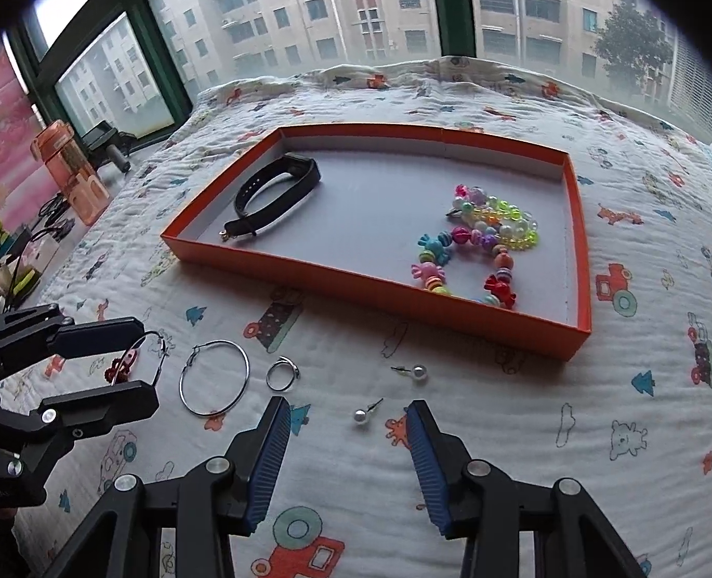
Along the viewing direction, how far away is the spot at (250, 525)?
Approx. 5.8 centimetres

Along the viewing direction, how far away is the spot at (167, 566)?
Approx. 9.4 centimetres

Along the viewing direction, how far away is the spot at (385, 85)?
Approx. 43.8 centimetres

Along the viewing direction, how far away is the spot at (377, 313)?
Approx. 17.8 centimetres

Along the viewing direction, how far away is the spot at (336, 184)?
Approx. 27.1 centimetres

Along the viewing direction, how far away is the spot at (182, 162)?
Approx. 40.5 centimetres

